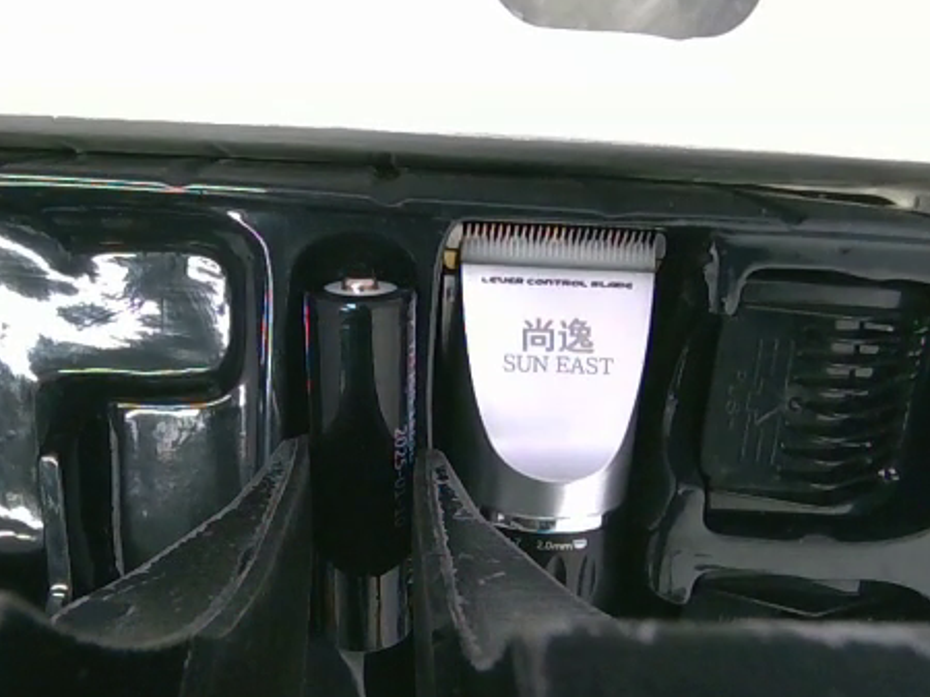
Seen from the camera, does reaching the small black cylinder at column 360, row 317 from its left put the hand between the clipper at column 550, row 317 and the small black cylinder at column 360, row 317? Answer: No
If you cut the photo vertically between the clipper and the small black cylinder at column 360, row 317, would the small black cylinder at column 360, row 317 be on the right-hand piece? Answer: No
